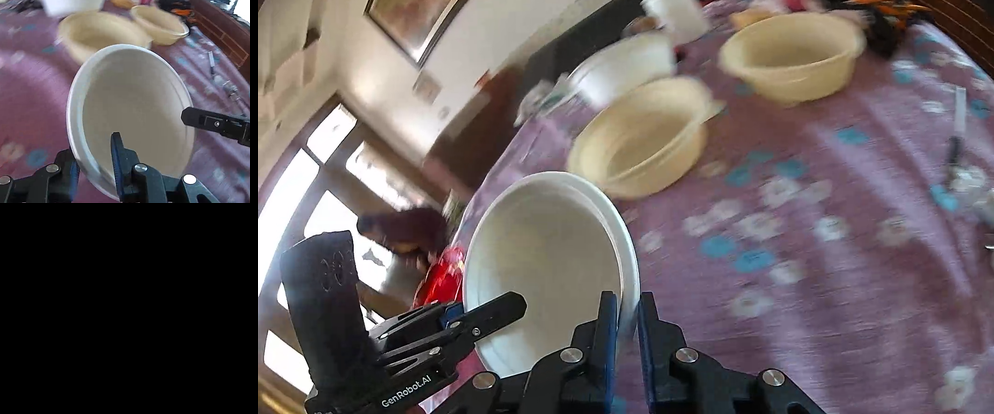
does the round white foam bowl @ [132, 112] exceed 25 centimeters in distance from the camera
a) Yes b) No
Answer: b) No
does the wide cream plastic bowl @ [101, 34] exceed 54 centimeters in distance from the camera
a) No b) Yes
Answer: a) No
does pixel [127, 160] exceed 4 centimeters in distance from the camera
a) Yes b) No
Answer: a) Yes
does pixel [38, 164] exceed 20 centimeters in distance from the camera
a) Yes b) No
Answer: b) No
does pixel [51, 186] exceed 10 centimeters in distance from the camera
a) No b) Yes
Answer: a) No
does pixel [208, 131] exceed 10 centimeters in distance from the camera
a) Yes b) No
Answer: a) Yes
Estimate depth: pixel [56, 39].
a) 12.6 centimeters b) 54.1 centimeters c) 26.1 centimeters d) 112.0 centimeters
Answer: c) 26.1 centimeters
